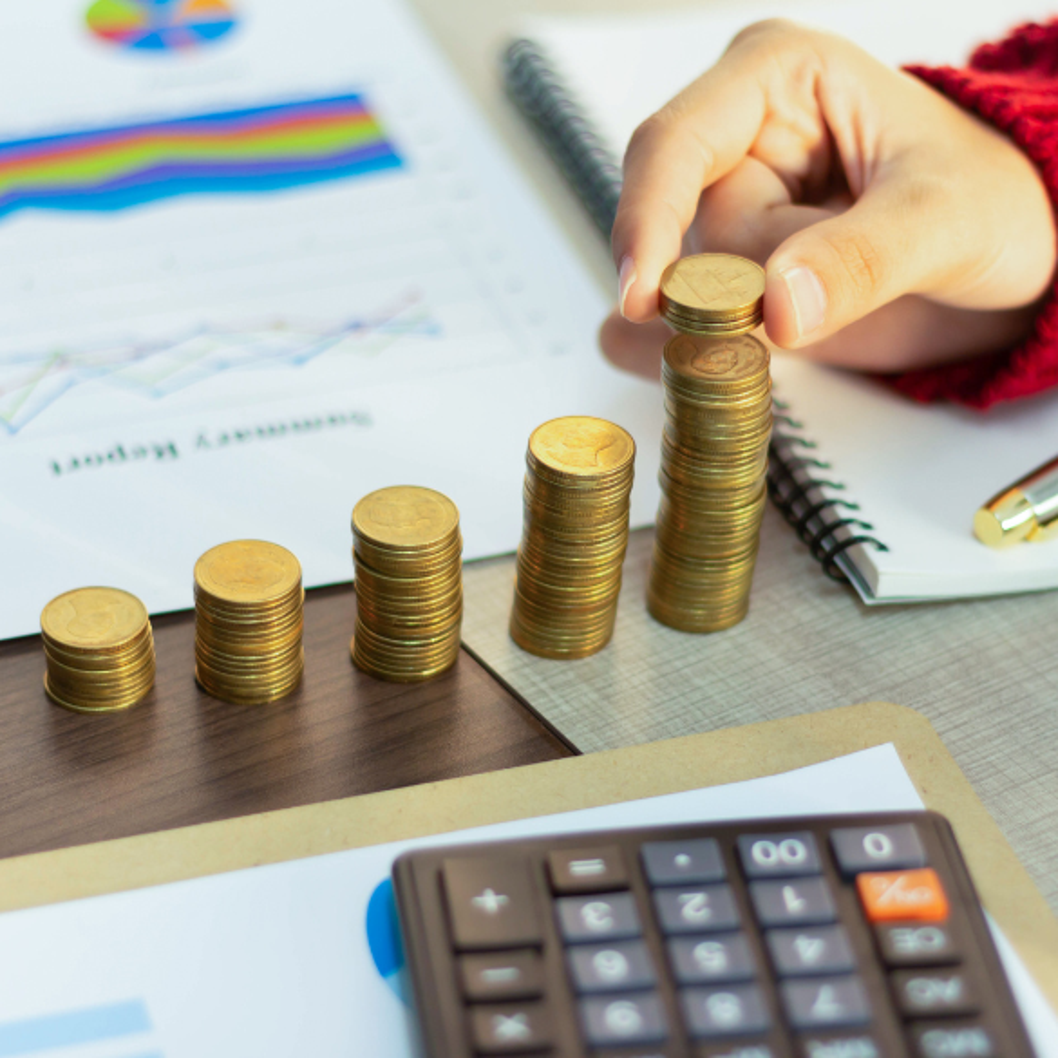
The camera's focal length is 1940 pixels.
Which would measure longer end to end, the tall coin stack seen at 709,445 or the gold coin seen at 711,286?
Options: the tall coin stack | the gold coin
Answer: the tall coin stack
Is the tall coin stack seen at 709,445 small enough across to fit a 0.85 centimeters opening?
Options: No | Yes
Answer: No
what is distance of the tall coin stack seen at 709,445 to the camera
Options: 38 centimeters | 19 centimeters
Answer: 38 centimeters
Measure the gold coin seen at 711,286 to the plus sign key seen at 491,903, straight line.
Options: 13 centimeters | 18 centimeters | 26 centimeters
Answer: 13 centimeters
